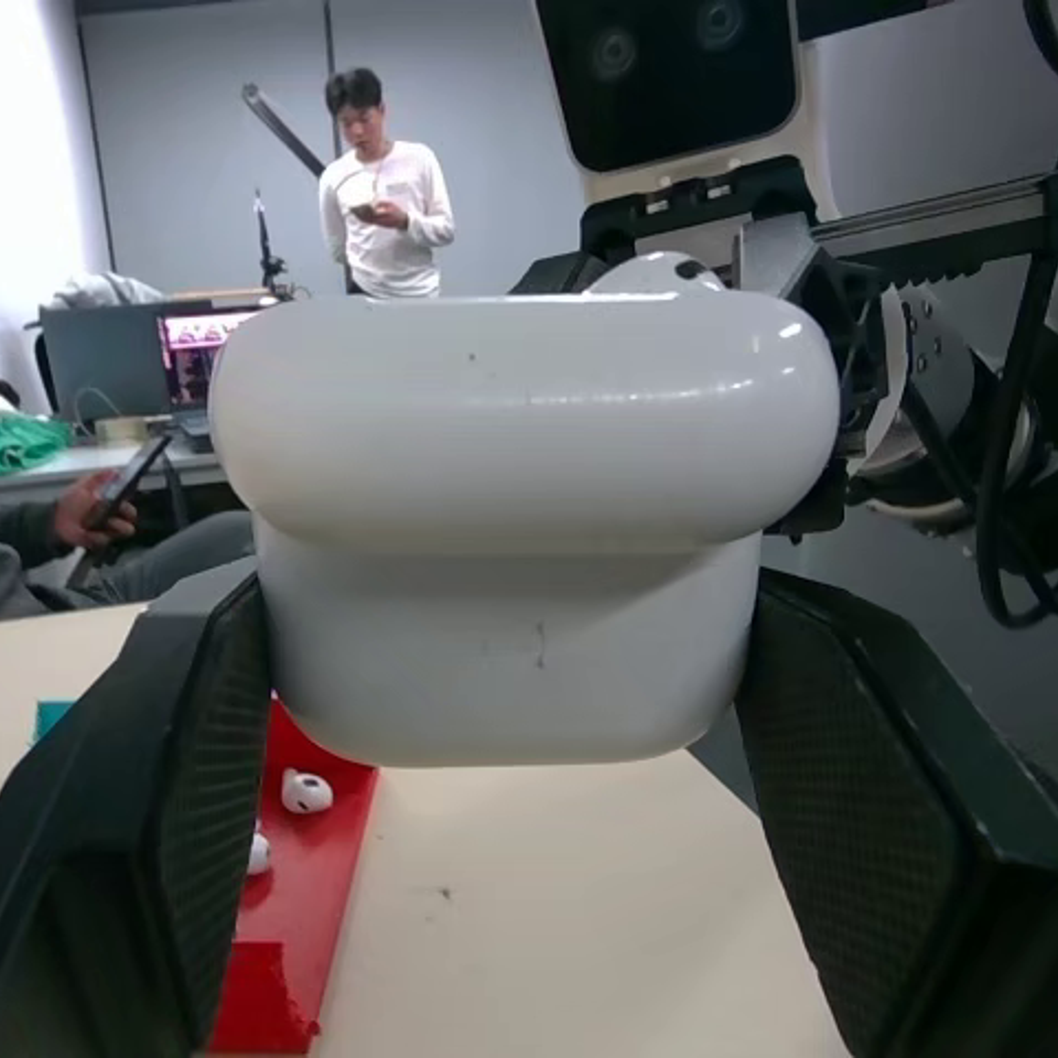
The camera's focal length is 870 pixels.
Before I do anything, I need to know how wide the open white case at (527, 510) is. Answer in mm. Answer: 49 millimeters
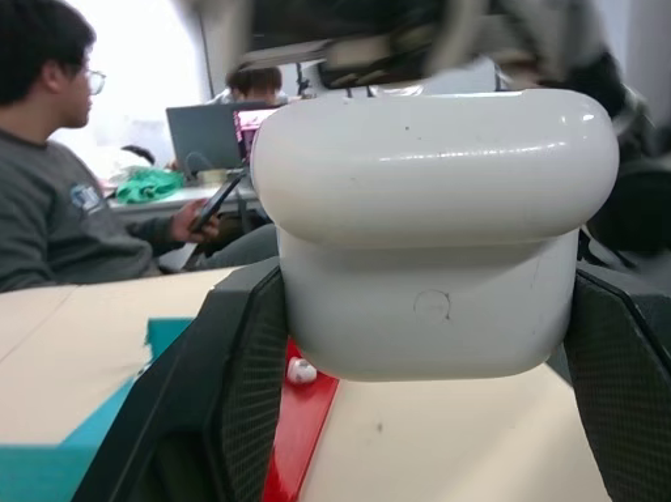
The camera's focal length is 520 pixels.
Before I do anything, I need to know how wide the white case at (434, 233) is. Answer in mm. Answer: 50 millimeters
